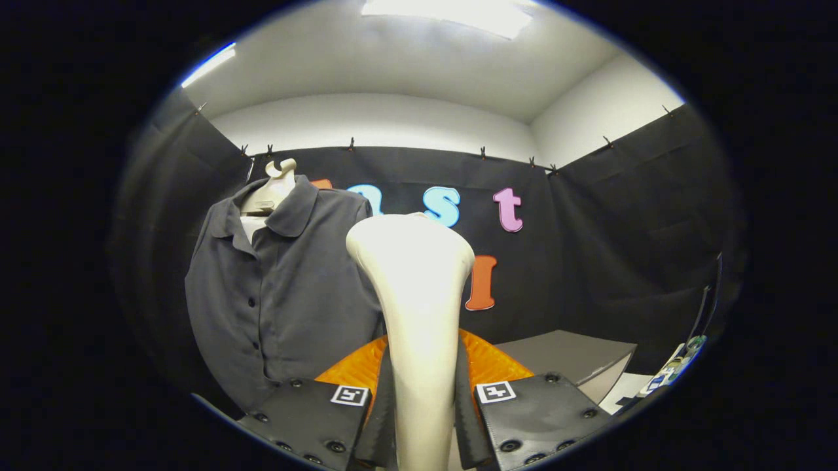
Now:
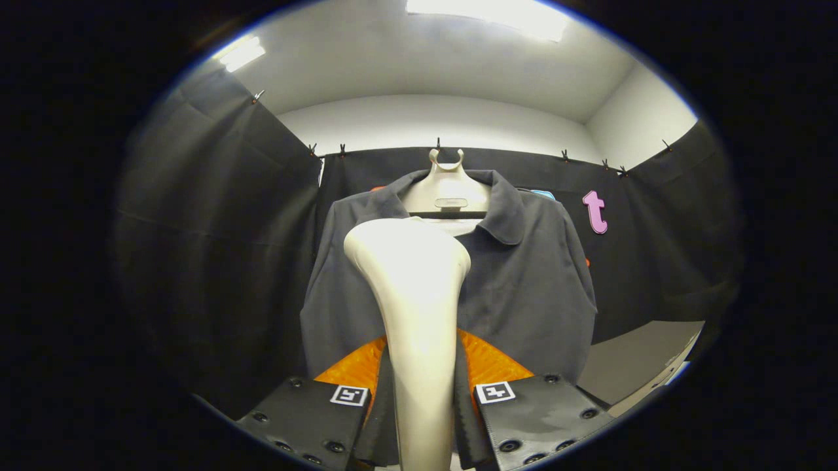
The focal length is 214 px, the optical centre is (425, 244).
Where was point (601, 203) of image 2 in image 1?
[517, 200]
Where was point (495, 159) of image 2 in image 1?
[405, 157]
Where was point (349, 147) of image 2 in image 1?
[277, 147]
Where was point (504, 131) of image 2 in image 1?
[434, 130]
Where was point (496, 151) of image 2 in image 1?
[409, 149]
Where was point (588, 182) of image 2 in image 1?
[506, 179]
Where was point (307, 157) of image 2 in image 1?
[238, 157]
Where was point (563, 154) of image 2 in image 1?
[481, 151]
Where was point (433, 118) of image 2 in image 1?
[365, 117]
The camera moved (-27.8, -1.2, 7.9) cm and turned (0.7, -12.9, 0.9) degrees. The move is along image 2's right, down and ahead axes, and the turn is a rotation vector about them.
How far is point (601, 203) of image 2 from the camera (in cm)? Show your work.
In image 1: (517, 200)
Lens distortion: too large to triangulate
Estimated depth: about 98.4 cm
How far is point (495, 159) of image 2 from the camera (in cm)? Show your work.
In image 1: (405, 157)
Lens distortion: too large to triangulate
Estimated depth: about 111.4 cm
